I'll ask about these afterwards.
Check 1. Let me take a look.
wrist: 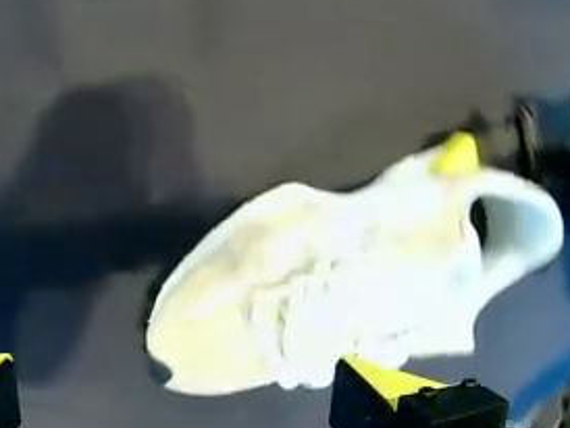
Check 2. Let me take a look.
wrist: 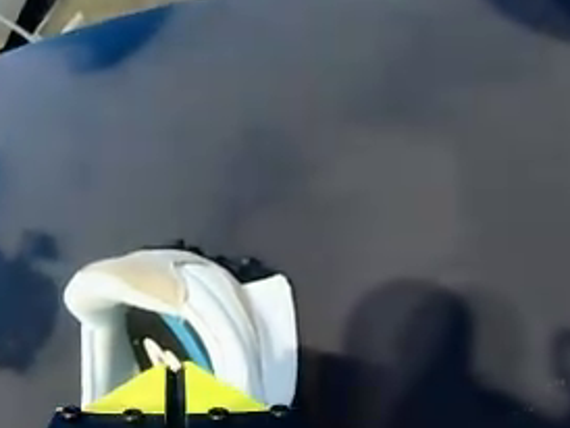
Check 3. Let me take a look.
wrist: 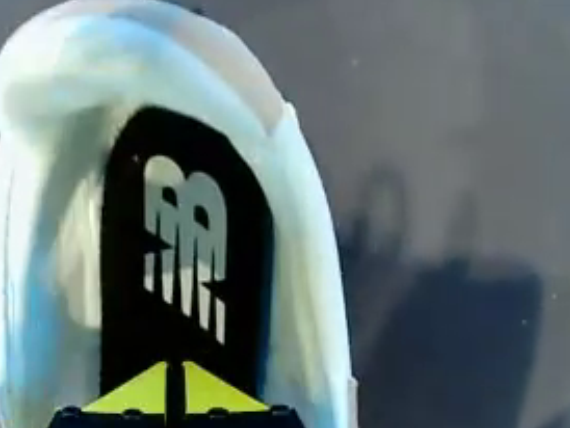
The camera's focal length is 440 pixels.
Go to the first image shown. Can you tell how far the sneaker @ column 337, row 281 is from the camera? Its depth is about 9.2 inches.
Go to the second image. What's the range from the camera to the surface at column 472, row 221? Roughly 9.3 inches.
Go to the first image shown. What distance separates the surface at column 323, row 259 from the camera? Looks like 9.5 inches.
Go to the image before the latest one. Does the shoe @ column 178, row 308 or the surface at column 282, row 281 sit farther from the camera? That's the surface at column 282, row 281.
